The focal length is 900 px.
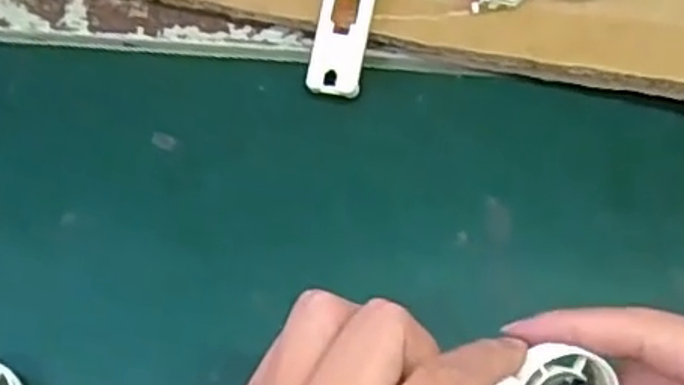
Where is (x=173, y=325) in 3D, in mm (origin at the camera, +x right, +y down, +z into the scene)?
(-71, 57, 380)

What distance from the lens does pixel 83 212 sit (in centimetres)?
40.2

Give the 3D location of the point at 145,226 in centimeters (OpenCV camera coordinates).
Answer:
(-8.7, 1.5, 40.0)

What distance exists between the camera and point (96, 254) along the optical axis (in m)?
0.393

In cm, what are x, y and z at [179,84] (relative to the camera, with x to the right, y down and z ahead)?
(-7.7, -5.1, 43.2)

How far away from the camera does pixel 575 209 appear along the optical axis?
39.7 cm

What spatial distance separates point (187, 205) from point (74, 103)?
7.8cm

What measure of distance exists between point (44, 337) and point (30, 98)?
0.388 ft

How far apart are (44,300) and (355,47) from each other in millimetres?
178

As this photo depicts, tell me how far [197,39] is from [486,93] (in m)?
0.145

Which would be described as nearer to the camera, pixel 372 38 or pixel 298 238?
pixel 298 238

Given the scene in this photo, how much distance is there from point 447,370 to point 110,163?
0.209 metres

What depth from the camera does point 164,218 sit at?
0.402 metres

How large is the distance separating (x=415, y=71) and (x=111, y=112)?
14.5 cm

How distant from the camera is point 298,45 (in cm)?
44.3

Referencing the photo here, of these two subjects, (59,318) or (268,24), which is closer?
(59,318)

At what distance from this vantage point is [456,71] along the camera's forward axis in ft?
1.408

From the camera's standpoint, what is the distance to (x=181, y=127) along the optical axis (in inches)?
16.55

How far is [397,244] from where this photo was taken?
0.393 metres

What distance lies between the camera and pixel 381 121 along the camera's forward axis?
0.418m

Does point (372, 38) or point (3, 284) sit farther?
point (372, 38)
